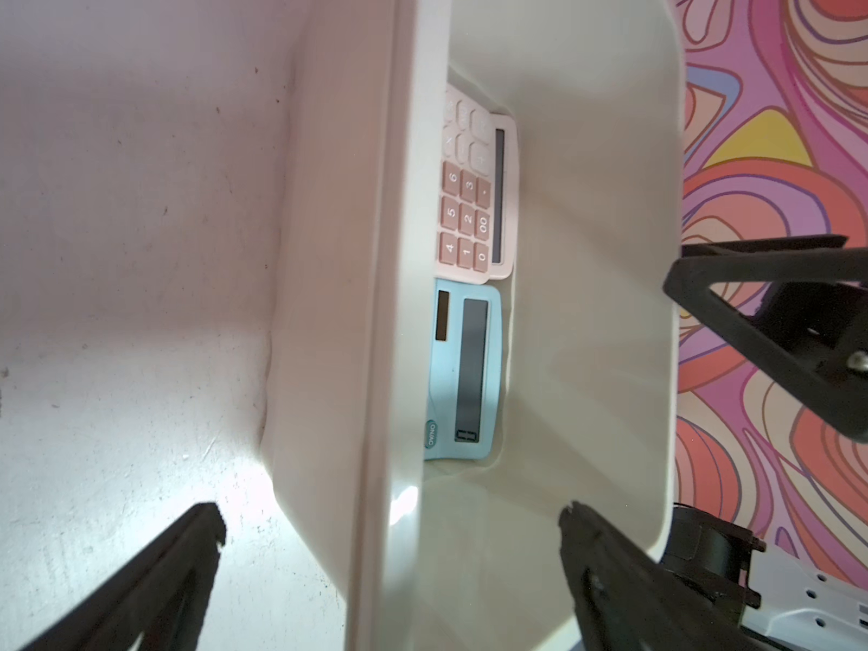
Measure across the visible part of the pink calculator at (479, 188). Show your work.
Physical size ≈ 11.5 cm
Edge pixels: (472, 283), (485, 109)
Size in the image = sqrt((485 - 472)^2 + (283 - 109)^2) = 174 px
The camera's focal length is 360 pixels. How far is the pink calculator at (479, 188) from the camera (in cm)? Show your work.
Distance from the camera = focal length * physical size / size in the image = 360 * 11.5 / 174 = 23.8 cm
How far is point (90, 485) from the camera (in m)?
0.160
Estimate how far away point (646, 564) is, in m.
0.073
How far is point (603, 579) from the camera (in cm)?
7.9
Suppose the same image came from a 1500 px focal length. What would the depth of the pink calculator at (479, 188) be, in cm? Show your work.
Distance from the camera = focal length * physical size / size in the image = 1500 * 11.5 / 174 = 99.1 cm
